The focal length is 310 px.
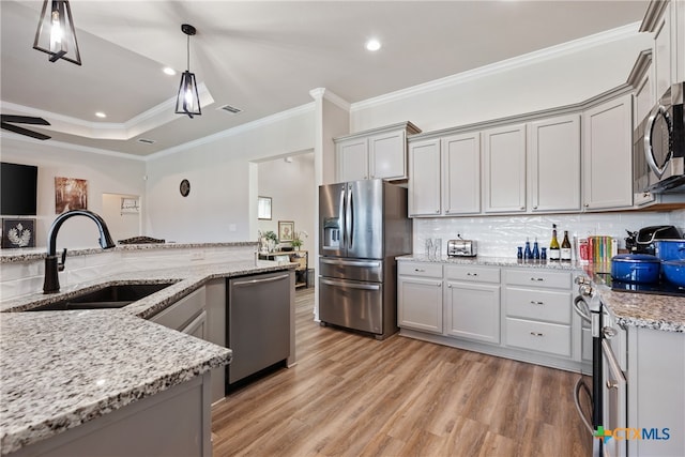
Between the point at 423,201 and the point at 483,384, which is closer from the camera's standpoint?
the point at 483,384

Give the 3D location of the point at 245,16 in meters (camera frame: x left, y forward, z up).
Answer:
(0.80, 2.56, 1.75)

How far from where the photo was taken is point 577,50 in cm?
299

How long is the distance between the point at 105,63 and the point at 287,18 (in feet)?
7.40

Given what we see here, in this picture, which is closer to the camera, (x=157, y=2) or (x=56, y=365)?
(x=56, y=365)

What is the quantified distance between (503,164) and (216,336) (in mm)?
2998

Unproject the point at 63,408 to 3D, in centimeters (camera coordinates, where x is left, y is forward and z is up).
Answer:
(46, 51, -30)

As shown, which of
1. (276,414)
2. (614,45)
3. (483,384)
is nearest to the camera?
(276,414)

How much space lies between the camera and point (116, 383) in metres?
0.60

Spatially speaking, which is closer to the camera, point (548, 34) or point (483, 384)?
point (483, 384)

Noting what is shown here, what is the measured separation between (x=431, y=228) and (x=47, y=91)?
5328 mm

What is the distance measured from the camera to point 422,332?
3.32m

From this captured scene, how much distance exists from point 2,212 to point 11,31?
3.75 meters

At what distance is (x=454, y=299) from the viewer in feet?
10.1

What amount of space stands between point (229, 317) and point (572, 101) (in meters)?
3.68

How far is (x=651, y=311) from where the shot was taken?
1085 millimetres

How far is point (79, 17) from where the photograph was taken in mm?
2535

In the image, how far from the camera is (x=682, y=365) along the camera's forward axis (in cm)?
98

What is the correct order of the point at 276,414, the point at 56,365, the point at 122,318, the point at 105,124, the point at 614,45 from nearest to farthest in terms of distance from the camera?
the point at 56,365 → the point at 122,318 → the point at 276,414 → the point at 614,45 → the point at 105,124

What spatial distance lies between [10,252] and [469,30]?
11.7ft

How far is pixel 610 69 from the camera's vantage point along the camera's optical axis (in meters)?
2.86

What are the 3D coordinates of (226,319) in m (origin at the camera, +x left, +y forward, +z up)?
(0.82, 2.18, -0.64)

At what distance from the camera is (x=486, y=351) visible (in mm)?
2957
